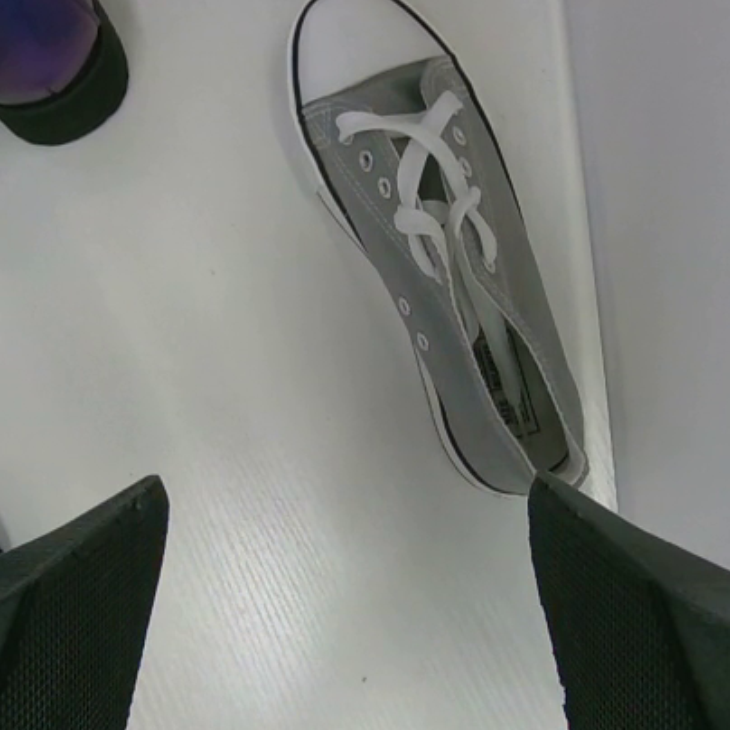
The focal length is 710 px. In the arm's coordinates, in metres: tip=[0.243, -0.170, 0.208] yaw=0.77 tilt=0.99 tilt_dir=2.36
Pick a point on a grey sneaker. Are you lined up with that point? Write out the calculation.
Grey sneaker: pixel (458, 308)
Where the gripper would land if it went straight down: (357, 484)
Error right in the image ≈ 0.041 m
Error up in the image ≈ 0.069 m
Image right, in the arm's axes = (cos(yaw), sin(yaw)) = (cos(0.77), sin(0.77)) = (0.718, 0.696)
Image up, in the arm's axes = (-sin(yaw), cos(yaw)) = (-0.696, 0.718)
Move = error right × image right + error up × image up = 0.041 × (0.718, 0.696) + 0.069 × (-0.696, 0.718) = (-0.019, 0.078) m
Goal = tip + move = (0.243, -0.170) + (-0.019, 0.078) = (0.224, -0.092) m
Length of the move = √((-0.019)² + 0.078²) = 0.080 m
Lined up (within 0.02 m)? 0.080 ≥ 0.02, so no
